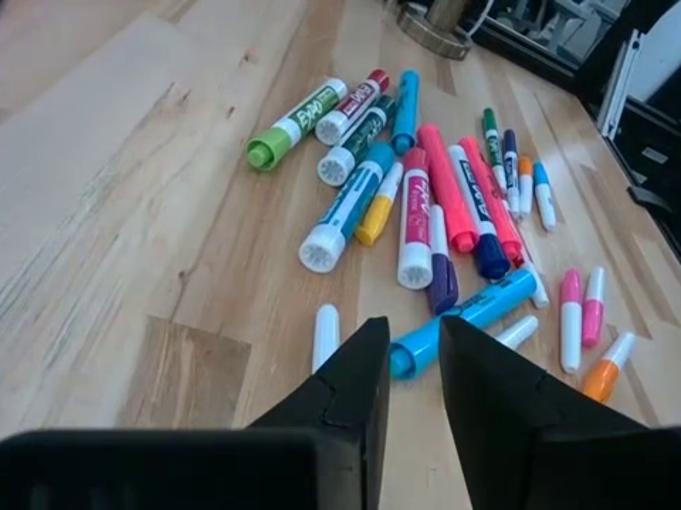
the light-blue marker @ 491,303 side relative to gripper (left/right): Right.
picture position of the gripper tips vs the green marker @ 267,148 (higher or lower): Lower.
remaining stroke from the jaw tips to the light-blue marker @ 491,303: 12 centimeters.
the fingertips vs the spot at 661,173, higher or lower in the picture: Lower.
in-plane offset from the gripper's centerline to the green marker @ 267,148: 7 centimeters left, then 3 centimeters up.
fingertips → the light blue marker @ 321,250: 11 centimeters.
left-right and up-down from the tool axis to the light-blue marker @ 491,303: 5 centimeters right, then 5 centimeters down.
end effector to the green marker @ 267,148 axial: 16 centimeters.
